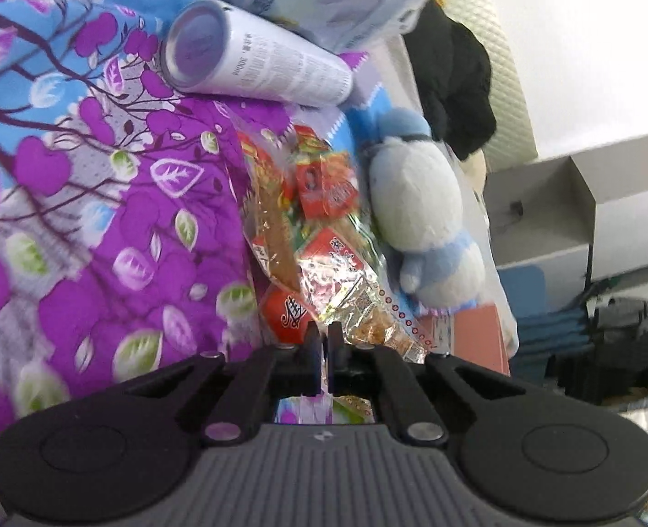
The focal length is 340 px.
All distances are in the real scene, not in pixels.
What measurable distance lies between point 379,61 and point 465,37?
439mm

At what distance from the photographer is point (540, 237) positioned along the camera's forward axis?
6.248 ft

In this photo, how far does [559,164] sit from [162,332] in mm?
2360

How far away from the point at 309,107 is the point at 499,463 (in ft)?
1.08

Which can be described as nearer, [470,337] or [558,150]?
[470,337]

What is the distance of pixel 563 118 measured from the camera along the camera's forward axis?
1.58 metres

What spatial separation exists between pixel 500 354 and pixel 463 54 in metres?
0.69

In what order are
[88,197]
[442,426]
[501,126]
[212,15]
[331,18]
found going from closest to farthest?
[442,426], [88,197], [212,15], [331,18], [501,126]

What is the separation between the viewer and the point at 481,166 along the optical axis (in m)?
1.14

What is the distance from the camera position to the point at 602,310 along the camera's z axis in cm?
132.6

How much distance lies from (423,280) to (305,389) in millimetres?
333

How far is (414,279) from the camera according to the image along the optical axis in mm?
404

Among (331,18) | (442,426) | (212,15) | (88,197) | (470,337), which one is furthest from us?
(470,337)

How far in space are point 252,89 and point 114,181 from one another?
117mm

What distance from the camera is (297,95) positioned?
24.0 cm

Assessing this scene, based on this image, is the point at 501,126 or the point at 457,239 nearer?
the point at 457,239

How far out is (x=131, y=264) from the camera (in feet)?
0.38

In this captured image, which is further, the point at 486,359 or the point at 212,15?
the point at 486,359

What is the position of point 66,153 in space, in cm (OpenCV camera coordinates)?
(-9.6, -3.9, 9.6)

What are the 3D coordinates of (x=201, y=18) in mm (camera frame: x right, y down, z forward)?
(-68, -135, 145)

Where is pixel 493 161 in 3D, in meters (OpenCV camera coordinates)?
(1.041, -0.612, 1.852)

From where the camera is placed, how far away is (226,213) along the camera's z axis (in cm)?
16.4

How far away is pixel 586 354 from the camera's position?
1.27 meters
